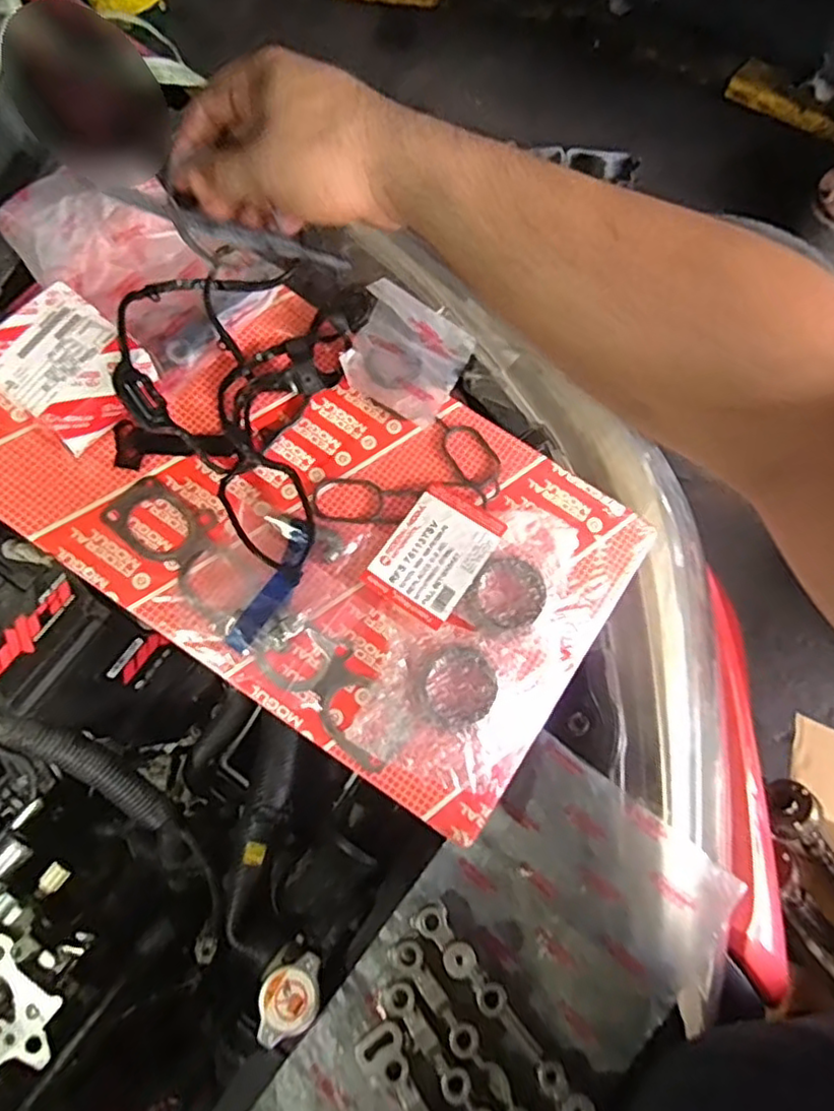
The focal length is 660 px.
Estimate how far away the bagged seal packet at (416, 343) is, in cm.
54.3
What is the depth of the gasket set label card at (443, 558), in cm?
49.8
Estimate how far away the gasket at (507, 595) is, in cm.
49.3
